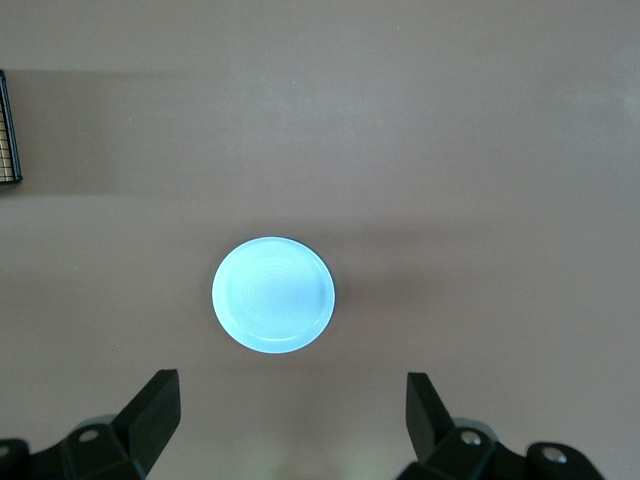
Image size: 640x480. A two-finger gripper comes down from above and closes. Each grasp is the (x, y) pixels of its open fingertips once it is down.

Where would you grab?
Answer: [[211, 271], [240, 283]]

